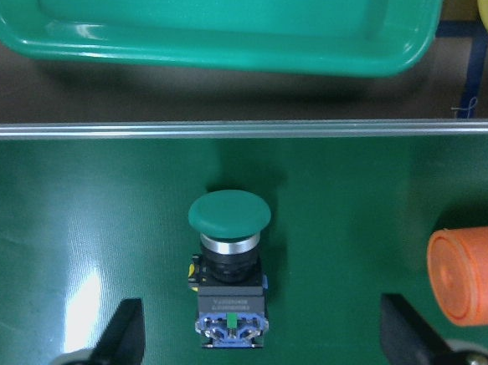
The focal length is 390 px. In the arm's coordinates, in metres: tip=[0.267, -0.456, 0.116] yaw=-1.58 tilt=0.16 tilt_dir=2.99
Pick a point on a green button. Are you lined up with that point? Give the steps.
Green button: at (227, 214)
Where the gripper would land: (255, 264)
Gap right in the picture ≈ -0.013 m
Gap up in the picture ≈ 0.026 m
Picture right, in the arm's axes = (cos(yaw), sin(yaw)) = (cos(-1.58), sin(-1.58)) = (-0.009, -1.000)
Picture up, in the arm's axes = (-sin(yaw), cos(yaw)) = (1.000, -0.009)
Move = gap right × picture right + gap up × picture up = -0.013 × (-0.009, -1.000) + 0.026 × (1.000, -0.009) = (0.026, 0.013) m
Target = tip + move = (0.267, -0.456) + (0.026, 0.013) = (0.293, -0.443) m
Distance to move = √(0.026² + 0.013²) = 0.029 m
Lined up (within 0.02 m)? 0.029 ≥ 0.02, so no
